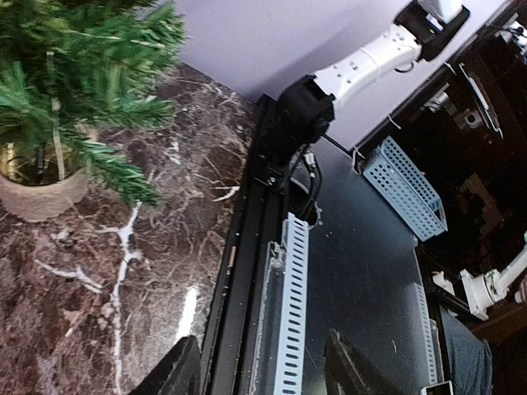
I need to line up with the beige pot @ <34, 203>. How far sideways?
Left 18.7 cm
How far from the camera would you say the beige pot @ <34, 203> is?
Around 18.3 cm
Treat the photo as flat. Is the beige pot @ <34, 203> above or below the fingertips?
Above
